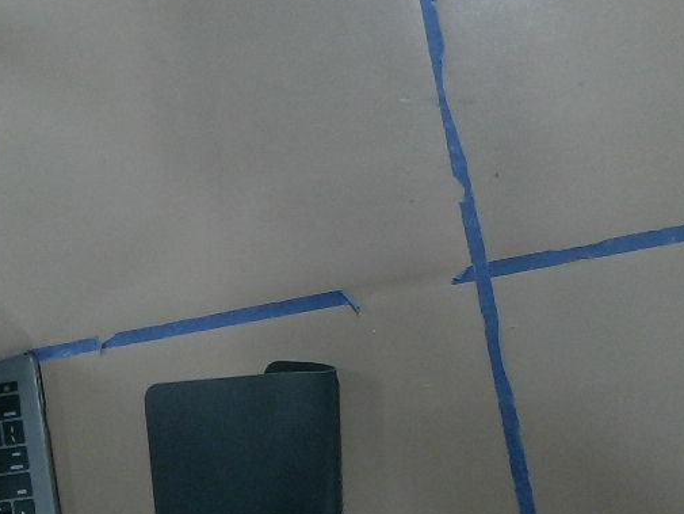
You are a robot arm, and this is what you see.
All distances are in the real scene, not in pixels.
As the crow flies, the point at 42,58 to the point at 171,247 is 173 millimetres.
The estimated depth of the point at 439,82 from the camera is 397 millimetres.
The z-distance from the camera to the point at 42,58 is 452 millimetres.
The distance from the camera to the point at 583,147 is 380 millimetres.
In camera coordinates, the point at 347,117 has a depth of 409 millimetres.
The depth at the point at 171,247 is 431 millimetres.
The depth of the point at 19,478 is 446 millimetres.
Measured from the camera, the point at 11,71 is 457 millimetres away.
